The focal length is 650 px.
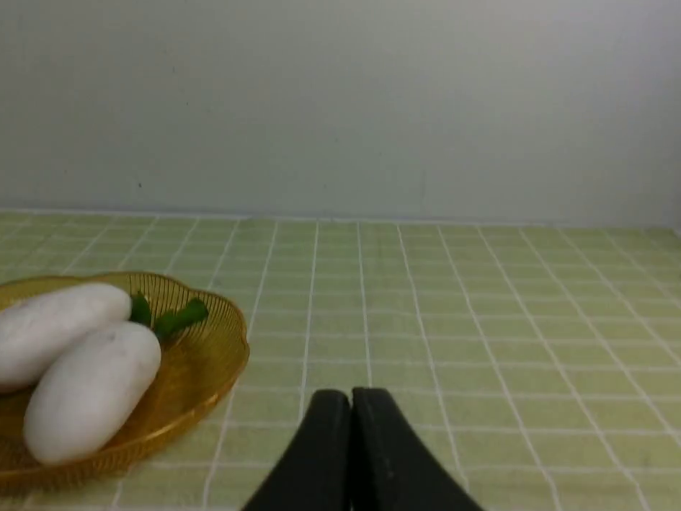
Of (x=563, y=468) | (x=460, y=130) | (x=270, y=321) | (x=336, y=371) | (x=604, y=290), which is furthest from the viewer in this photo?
(x=460, y=130)

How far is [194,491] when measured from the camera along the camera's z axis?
0.362 m

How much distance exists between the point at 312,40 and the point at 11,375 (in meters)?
0.460

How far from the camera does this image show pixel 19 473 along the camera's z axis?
1.057 ft

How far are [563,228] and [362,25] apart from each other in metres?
0.332

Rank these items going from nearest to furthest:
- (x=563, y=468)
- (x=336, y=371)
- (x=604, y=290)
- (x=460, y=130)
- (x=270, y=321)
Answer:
(x=563, y=468) → (x=336, y=371) → (x=270, y=321) → (x=604, y=290) → (x=460, y=130)

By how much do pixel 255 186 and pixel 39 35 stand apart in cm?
28.1

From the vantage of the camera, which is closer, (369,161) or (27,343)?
(27,343)

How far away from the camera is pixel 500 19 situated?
701 mm

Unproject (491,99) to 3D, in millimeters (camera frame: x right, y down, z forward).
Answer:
(167, -173, 735)

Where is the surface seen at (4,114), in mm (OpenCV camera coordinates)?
(-383, -161, 748)

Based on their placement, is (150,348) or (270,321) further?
(270,321)

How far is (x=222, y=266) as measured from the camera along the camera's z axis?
65.6 cm

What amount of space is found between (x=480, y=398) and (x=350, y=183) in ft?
1.263

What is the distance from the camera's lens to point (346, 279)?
63.3 cm

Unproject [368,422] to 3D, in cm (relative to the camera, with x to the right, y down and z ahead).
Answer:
(0.4, 2.5, 9.9)

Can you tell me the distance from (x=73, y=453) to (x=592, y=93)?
635 mm

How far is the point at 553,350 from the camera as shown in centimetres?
51.8

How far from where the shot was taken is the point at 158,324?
505mm

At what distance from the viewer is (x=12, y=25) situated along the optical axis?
705 millimetres

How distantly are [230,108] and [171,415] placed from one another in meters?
0.418

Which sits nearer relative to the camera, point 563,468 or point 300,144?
point 563,468

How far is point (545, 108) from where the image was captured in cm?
73.9
